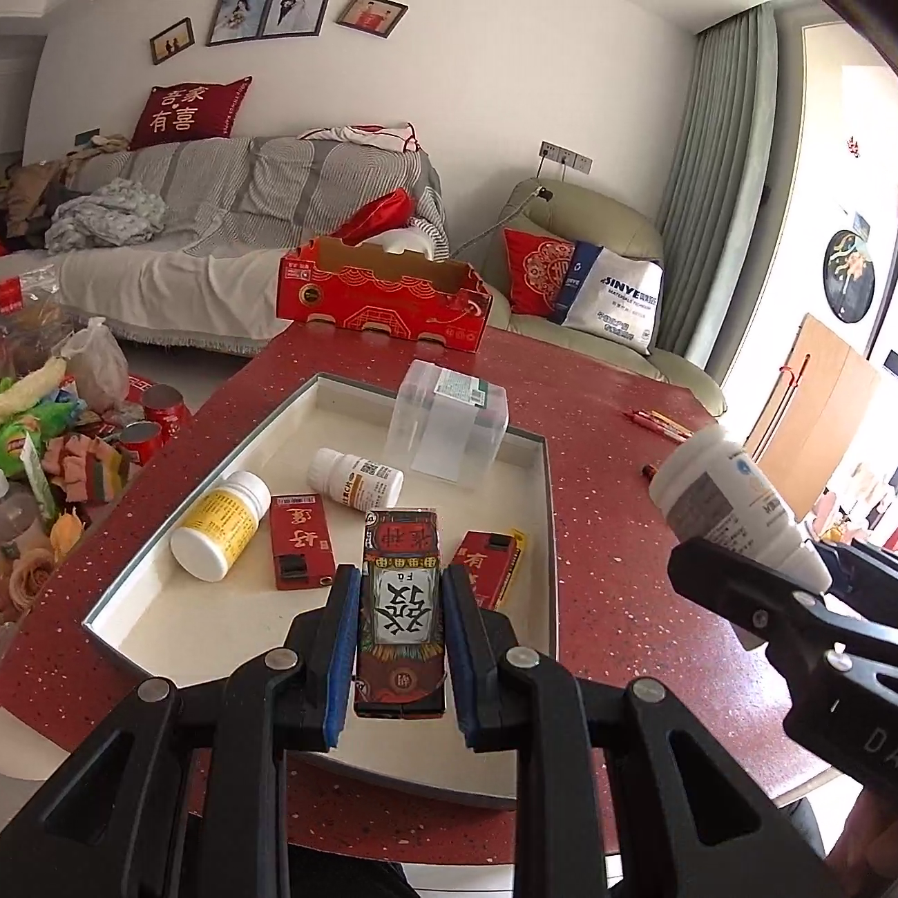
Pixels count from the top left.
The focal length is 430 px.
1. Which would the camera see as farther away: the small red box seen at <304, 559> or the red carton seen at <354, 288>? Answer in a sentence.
Between the red carton seen at <354, 288> and the small red box seen at <304, 559>, the one that lies farther from the camera is the red carton.
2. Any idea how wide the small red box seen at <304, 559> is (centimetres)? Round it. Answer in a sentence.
The width of the small red box seen at <304, 559> is 3 cm.
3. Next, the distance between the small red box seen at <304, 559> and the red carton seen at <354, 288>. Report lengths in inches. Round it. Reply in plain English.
Straight-line distance, the small red box seen at <304, 559> to the red carton seen at <354, 288>: 16 in.
